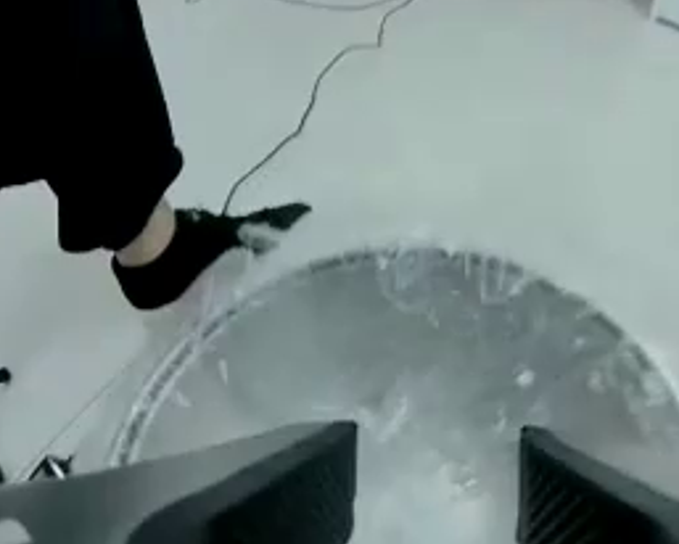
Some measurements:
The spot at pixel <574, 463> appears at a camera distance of 7 cm.
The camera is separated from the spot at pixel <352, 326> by 21 cm.
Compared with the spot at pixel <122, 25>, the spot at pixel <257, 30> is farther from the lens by 75 cm.
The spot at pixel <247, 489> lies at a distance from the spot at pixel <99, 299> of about 62 cm.
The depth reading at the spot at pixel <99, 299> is 59 cm.
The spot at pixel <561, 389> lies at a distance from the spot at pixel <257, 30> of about 120 cm.
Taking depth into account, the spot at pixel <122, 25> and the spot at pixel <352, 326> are 31 cm apart.
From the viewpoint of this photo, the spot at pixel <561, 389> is 16 cm away.
